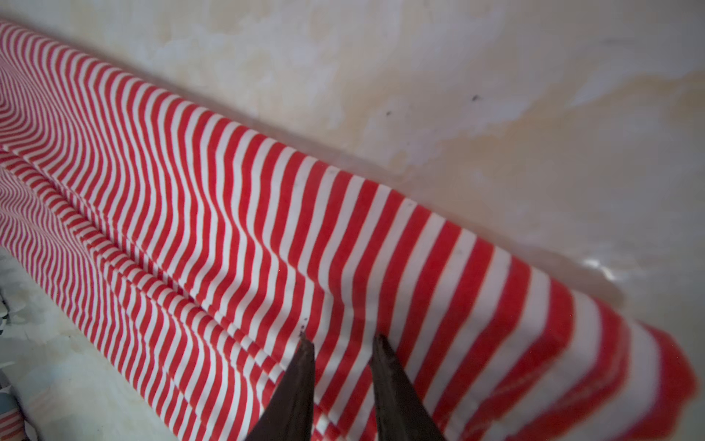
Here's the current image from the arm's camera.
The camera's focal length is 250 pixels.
1. How far must I push the gripper forward so the fingertips line up with the striped cloth near (x=199, y=242)? Roughly is fine.
5 cm
2. How far left or right should I steer the arm to line up with the striped cloth near (x=199, y=242)? Roughly is fine.
Left 7 cm
